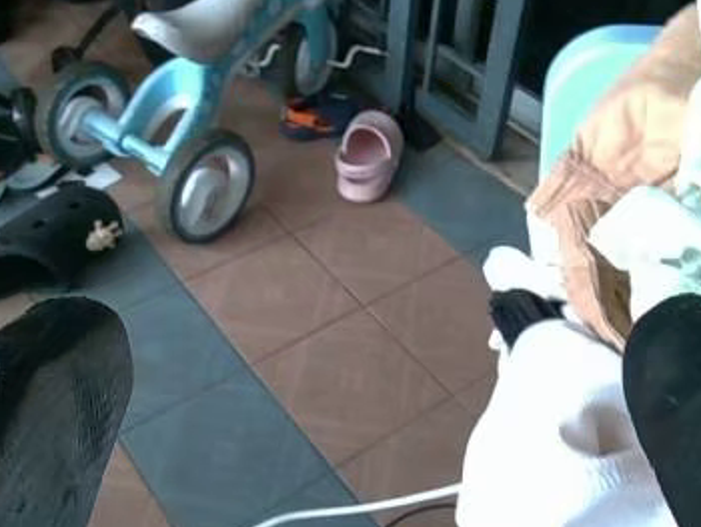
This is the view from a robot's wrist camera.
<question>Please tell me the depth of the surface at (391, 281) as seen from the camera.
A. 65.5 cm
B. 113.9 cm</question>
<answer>B. 113.9 cm</answer>
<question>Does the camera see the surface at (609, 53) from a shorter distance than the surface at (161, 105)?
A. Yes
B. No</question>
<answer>A. Yes</answer>
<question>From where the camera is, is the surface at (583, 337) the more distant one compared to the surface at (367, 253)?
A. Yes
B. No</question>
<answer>B. No</answer>
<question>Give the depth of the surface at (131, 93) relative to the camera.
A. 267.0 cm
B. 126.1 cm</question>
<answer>B. 126.1 cm</answer>
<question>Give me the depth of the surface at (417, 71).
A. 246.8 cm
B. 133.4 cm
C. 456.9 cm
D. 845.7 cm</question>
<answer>B. 133.4 cm</answer>
